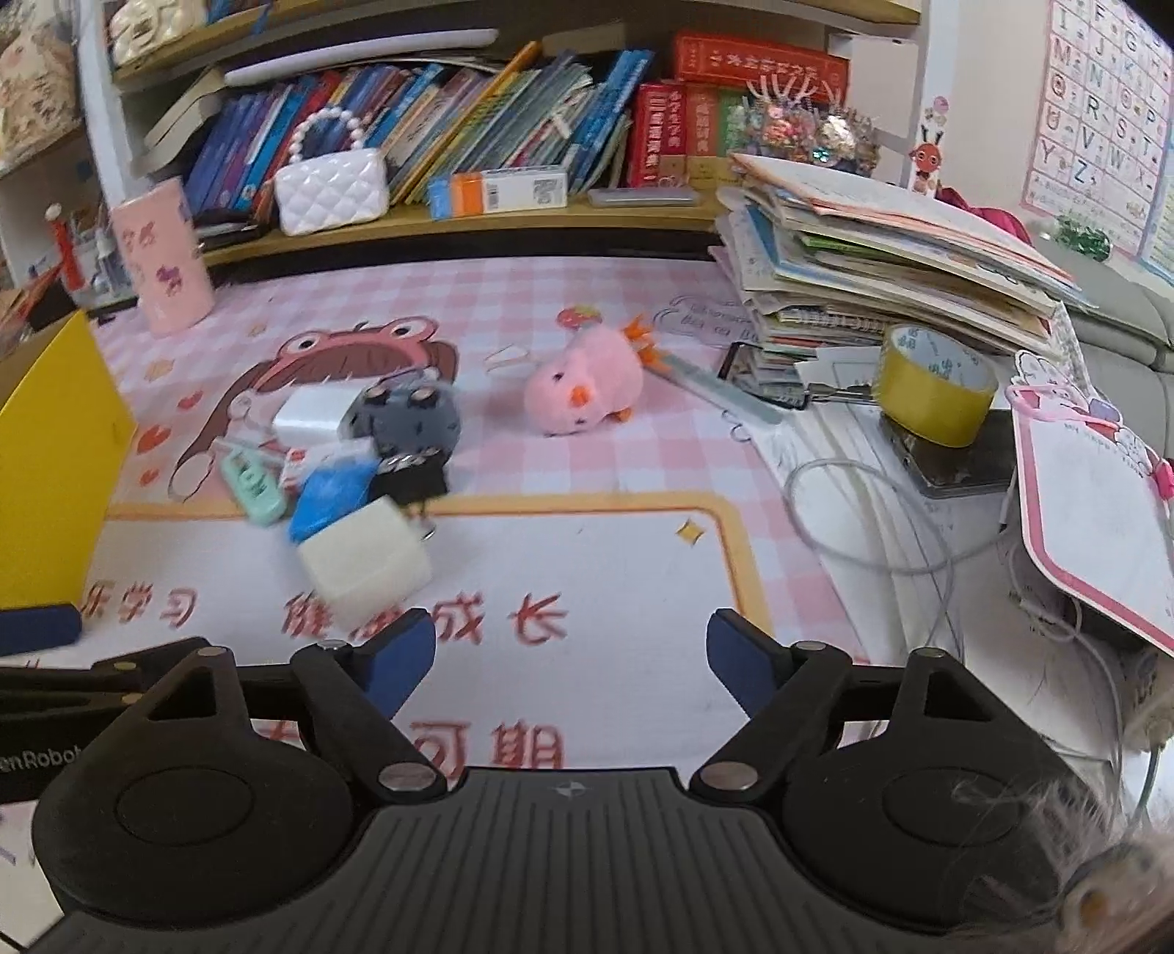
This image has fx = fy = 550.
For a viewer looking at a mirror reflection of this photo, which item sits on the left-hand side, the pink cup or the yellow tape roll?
the yellow tape roll
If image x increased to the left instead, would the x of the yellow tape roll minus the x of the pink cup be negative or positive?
negative
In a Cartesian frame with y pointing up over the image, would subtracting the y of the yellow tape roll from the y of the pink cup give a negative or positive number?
positive
